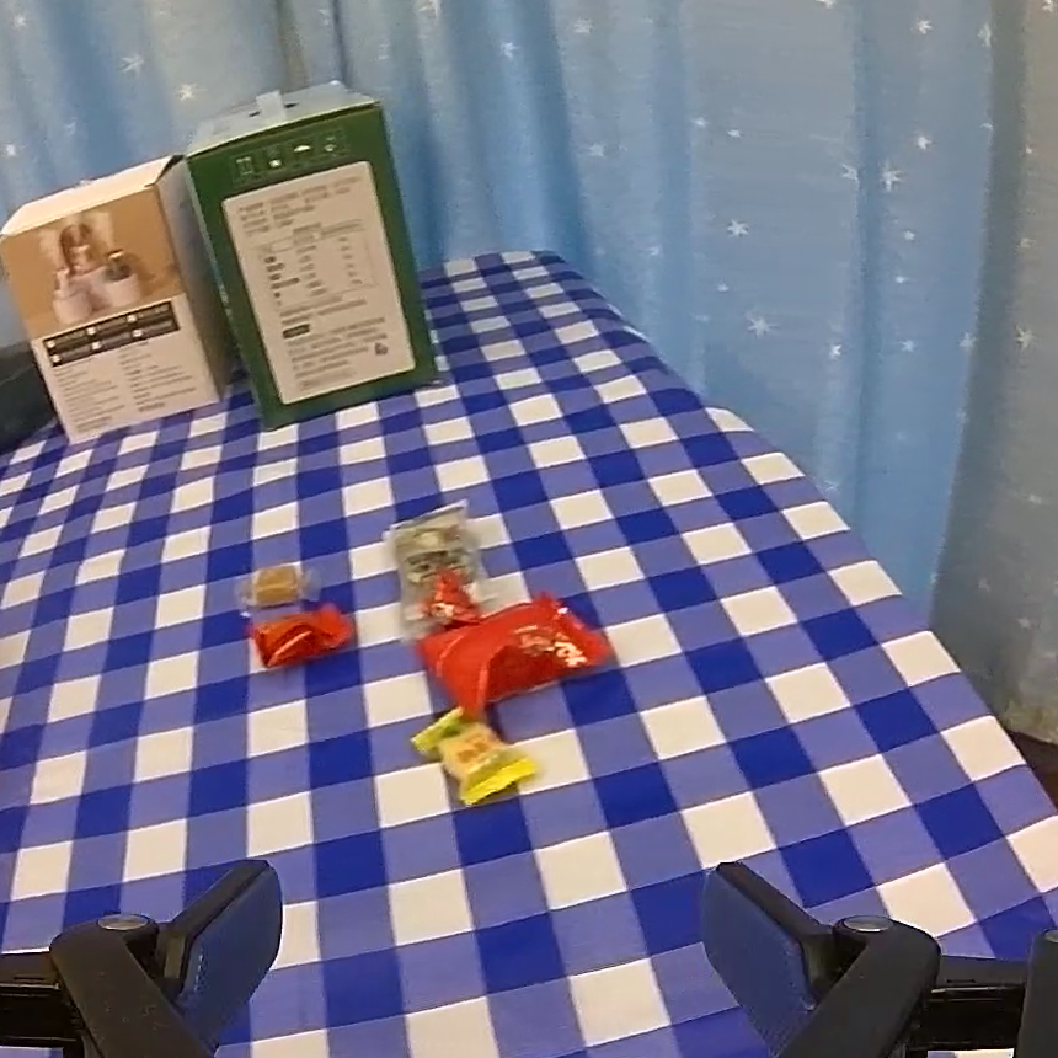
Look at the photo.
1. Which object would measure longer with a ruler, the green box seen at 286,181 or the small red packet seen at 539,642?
The green box.
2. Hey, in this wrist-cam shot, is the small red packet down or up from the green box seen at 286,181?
Down.
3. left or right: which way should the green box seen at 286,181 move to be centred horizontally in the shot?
Right.
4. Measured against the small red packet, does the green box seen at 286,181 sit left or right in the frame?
Left.
